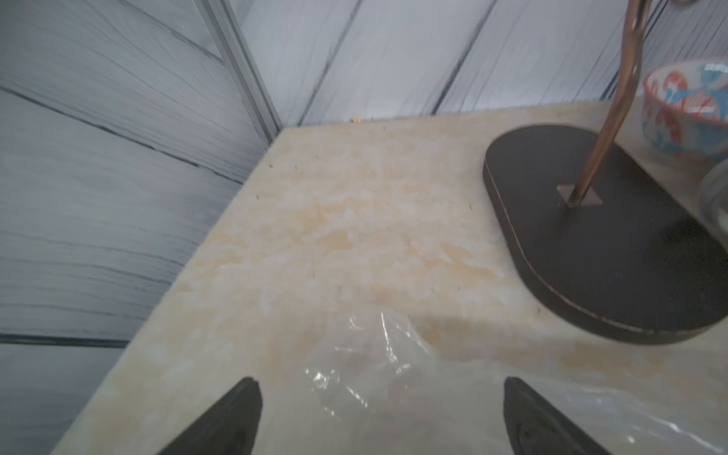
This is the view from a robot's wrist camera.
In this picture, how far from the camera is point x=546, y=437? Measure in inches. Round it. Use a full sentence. Point x=546, y=437 sits 3 inches from the camera.
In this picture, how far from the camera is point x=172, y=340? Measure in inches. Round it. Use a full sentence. Point x=172, y=340 sits 8 inches from the camera.
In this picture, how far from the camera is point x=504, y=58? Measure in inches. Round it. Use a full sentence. Point x=504, y=58 sits 12 inches from the camera.
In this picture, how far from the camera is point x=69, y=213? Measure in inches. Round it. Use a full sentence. Point x=69, y=213 sits 9 inches from the camera.
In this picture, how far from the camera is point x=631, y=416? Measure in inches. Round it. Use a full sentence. Point x=631, y=416 sits 5 inches from the camera.
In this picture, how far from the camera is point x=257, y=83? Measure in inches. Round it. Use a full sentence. Point x=257, y=83 sits 14 inches from the camera.
